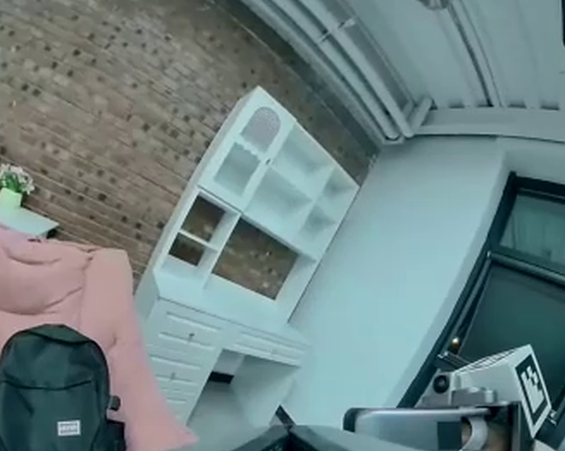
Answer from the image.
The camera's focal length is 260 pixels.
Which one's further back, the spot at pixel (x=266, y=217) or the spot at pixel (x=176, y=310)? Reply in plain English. Seen from the camera, of the spot at pixel (x=266, y=217) and the spot at pixel (x=176, y=310) the further one is the spot at pixel (x=266, y=217).
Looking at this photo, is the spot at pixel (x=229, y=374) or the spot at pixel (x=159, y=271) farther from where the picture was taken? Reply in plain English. When the spot at pixel (x=229, y=374) and the spot at pixel (x=159, y=271) are compared by camera distance, the farther is the spot at pixel (x=229, y=374).
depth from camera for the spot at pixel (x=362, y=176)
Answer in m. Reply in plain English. The estimated depth of the spot at pixel (x=362, y=176) from the camera is 2.42 m.
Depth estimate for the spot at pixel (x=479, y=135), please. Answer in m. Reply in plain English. The spot at pixel (x=479, y=135) lies at roughly 1.76 m from the camera.
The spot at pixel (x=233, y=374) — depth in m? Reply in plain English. Relative to the camera, the spot at pixel (x=233, y=374) sits at a depth of 1.86 m.
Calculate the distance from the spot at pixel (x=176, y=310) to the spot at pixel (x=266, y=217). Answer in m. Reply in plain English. The distance of the spot at pixel (x=176, y=310) from the spot at pixel (x=266, y=217) is about 0.82 m.
